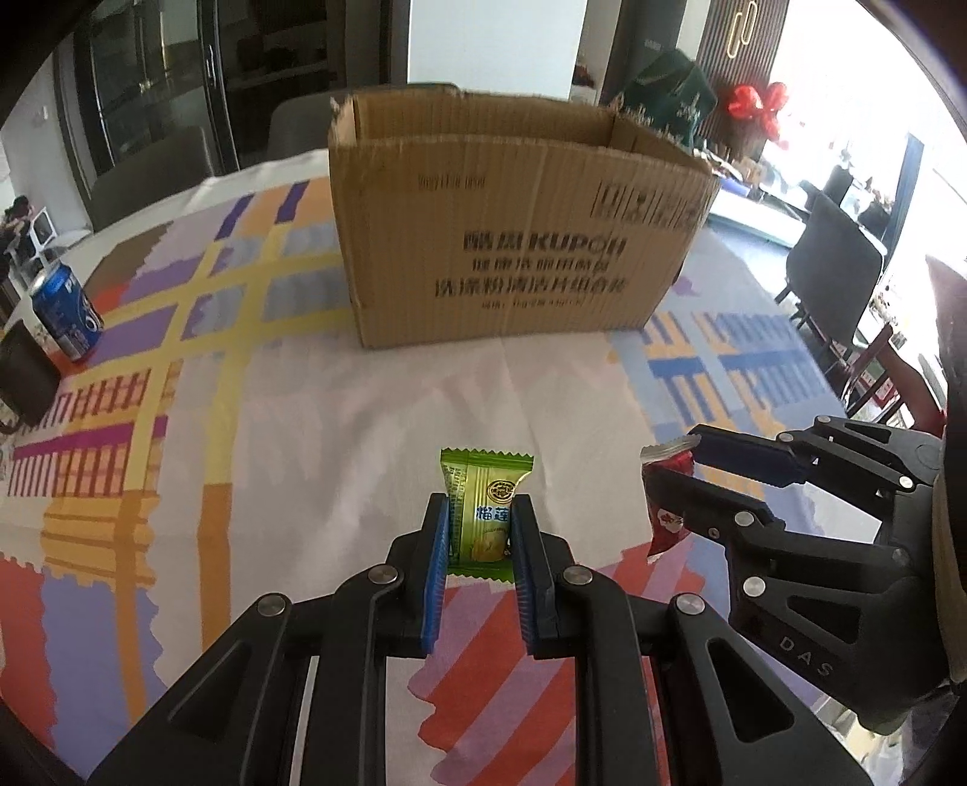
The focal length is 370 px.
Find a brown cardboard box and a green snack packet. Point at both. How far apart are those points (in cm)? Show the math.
Brown cardboard box: pixel (485, 214), depth ≈ 17.3 cm
Green snack packet: pixel (481, 479), depth ≈ 11.7 cm
Difference across the image ≈ 12.3 cm
Depth difference = 17.3 - 11.7 = 5.6 cm
Distance = √(difference across the image² + depth difference²) = √(12.3² + 5.6²) = 13.5 cm
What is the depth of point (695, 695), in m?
0.041
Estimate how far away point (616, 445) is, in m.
0.230
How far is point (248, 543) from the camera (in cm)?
17.4
